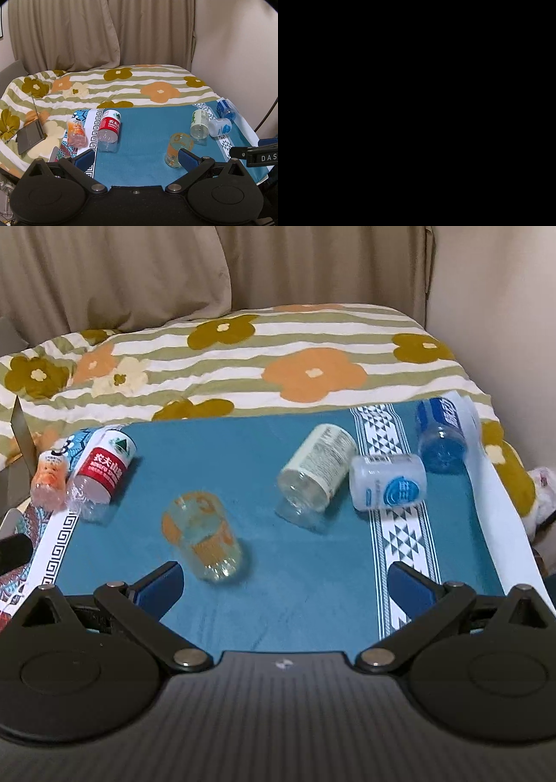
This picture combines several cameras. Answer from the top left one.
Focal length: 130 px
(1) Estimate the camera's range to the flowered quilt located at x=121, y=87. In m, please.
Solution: Somewhere near 0.972 m.
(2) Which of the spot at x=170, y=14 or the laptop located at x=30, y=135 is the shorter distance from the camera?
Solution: The laptop located at x=30, y=135, by the look of it.
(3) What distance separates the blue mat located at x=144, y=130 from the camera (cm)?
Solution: The camera is 41.7 cm from the blue mat located at x=144, y=130.
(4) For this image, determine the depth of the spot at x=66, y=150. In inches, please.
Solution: The spot at x=66, y=150 sits about 13.9 in away.
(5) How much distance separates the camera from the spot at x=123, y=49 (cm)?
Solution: Depth: 129.7 cm.
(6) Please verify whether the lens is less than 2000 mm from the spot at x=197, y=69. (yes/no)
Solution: Yes.
